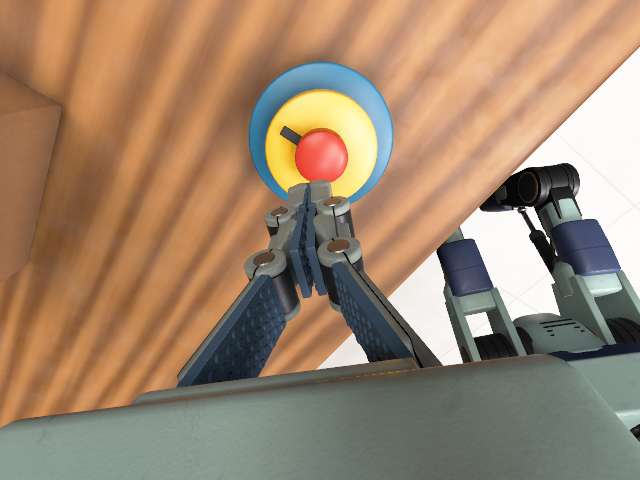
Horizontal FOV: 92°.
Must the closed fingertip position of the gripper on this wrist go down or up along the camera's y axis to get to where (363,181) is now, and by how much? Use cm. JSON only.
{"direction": "up", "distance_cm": 3.7}

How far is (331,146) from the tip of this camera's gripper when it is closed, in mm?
86

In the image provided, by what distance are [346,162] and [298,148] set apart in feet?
0.128

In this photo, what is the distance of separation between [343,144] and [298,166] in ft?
0.127

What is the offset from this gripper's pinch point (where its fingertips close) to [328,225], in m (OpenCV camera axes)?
(0.008, 0.008, -0.039)

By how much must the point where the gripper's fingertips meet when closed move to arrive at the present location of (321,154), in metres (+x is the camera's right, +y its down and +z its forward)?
(0.005, -0.051, 0.066)

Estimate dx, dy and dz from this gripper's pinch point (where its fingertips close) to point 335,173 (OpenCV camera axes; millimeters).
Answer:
(16, -38, 74)

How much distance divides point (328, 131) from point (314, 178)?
37 millimetres

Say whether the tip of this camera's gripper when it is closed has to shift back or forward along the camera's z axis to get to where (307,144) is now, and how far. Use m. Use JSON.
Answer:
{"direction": "forward", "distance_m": 0.063}

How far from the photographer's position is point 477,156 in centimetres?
32.1

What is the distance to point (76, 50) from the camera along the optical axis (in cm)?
27.1

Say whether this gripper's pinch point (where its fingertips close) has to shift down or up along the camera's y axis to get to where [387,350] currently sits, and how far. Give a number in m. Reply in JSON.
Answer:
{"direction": "down", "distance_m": 0.040}

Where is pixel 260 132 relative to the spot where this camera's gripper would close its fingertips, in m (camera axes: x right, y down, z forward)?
(-0.048, -0.080, 0.102)

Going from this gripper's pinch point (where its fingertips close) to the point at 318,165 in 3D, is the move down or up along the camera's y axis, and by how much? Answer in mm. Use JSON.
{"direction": "up", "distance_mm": 44}

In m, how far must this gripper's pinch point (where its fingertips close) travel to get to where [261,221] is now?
0.198

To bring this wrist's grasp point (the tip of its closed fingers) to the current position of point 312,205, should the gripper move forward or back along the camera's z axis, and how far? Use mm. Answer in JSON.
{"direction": "back", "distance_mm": 19}

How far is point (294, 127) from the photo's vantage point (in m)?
0.243

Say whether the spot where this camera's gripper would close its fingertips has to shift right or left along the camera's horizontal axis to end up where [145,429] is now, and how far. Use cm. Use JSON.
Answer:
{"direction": "left", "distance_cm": 2.2}

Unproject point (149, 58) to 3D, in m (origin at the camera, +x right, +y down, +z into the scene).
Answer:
(-0.152, -0.162, 0.275)

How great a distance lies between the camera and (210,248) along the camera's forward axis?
376mm
